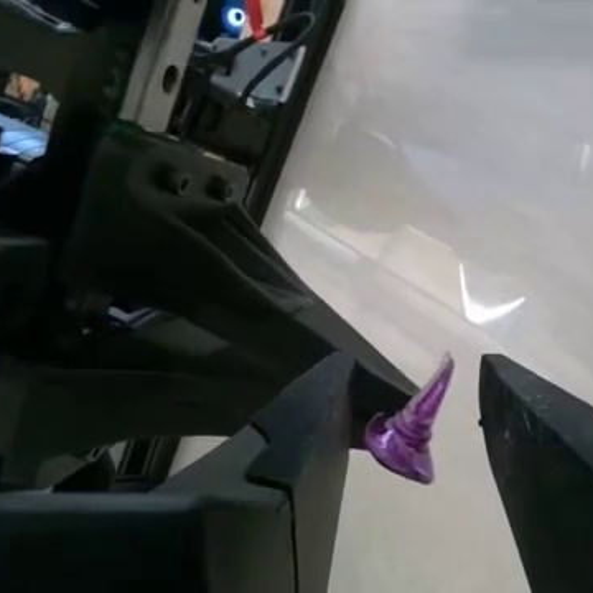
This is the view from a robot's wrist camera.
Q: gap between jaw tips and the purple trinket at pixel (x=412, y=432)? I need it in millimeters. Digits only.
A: 10
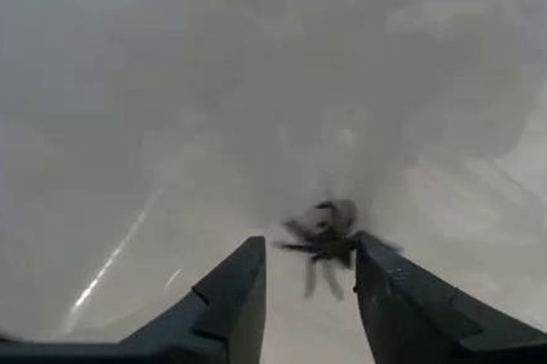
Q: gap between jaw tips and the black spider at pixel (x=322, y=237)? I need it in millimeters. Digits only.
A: 12
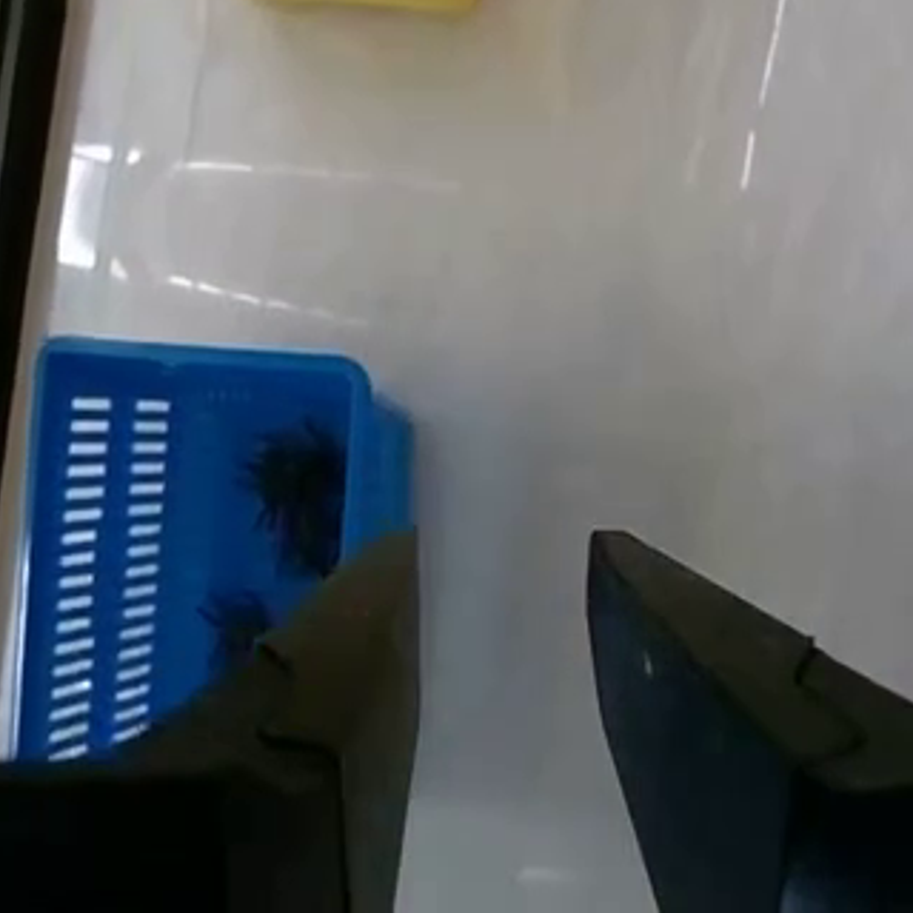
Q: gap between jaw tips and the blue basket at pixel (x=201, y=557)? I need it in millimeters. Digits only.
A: 225
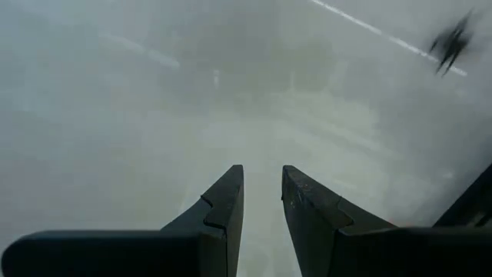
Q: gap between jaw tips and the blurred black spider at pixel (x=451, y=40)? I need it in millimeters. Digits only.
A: 154
